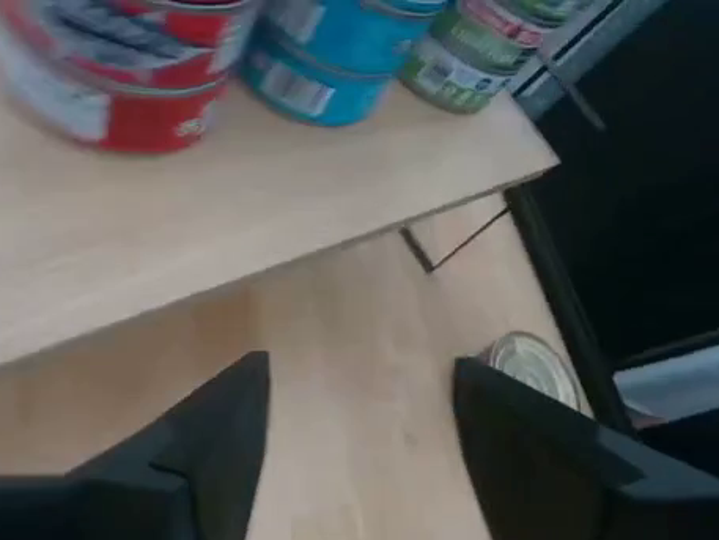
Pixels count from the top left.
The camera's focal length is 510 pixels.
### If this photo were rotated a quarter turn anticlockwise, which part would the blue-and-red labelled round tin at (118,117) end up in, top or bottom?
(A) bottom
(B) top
A

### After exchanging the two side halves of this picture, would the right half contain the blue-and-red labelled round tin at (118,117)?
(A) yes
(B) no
A

